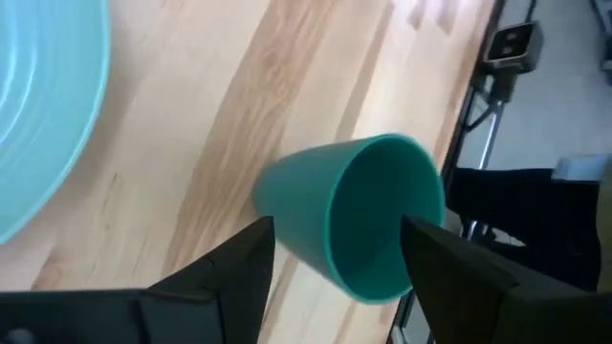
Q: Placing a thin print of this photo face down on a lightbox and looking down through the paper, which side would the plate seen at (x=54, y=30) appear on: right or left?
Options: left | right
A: right
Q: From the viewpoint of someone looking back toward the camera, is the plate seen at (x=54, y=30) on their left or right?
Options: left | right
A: right
